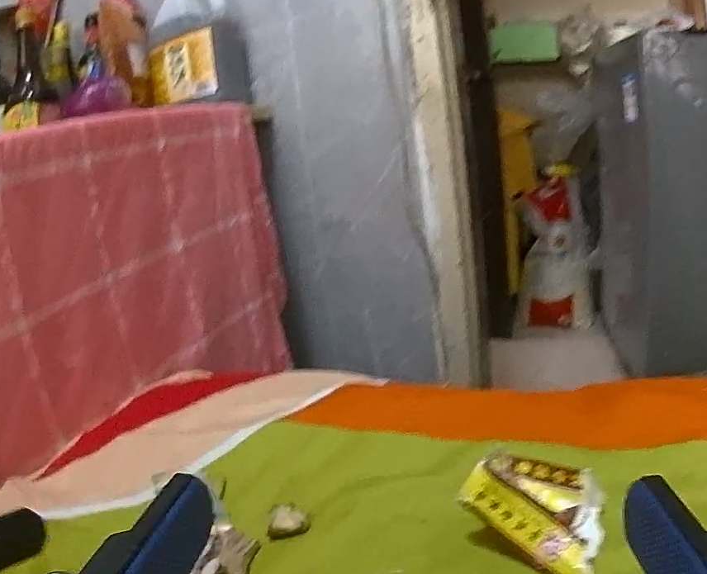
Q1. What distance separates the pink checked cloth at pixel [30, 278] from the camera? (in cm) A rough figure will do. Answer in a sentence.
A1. The pink checked cloth at pixel [30, 278] lies at roughly 34 centimeters from the camera.

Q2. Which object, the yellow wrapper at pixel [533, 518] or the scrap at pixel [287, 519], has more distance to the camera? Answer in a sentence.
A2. Measured from the camera, the farther of the yellow wrapper at pixel [533, 518] and the scrap at pixel [287, 519] is the scrap.

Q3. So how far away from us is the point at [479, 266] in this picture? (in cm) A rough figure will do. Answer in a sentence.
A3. The distance from the camera to the point at [479, 266] is 78 centimeters.

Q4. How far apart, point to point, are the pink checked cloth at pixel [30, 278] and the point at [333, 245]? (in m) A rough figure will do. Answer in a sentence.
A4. The 3D distance between the pink checked cloth at pixel [30, 278] and the point at [333, 245] comes to 0.46 meters.

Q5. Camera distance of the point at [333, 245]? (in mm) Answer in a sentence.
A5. Relative to the camera, the point at [333, 245] sits at a depth of 736 millimeters.

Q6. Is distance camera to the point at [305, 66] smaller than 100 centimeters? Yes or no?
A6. Yes

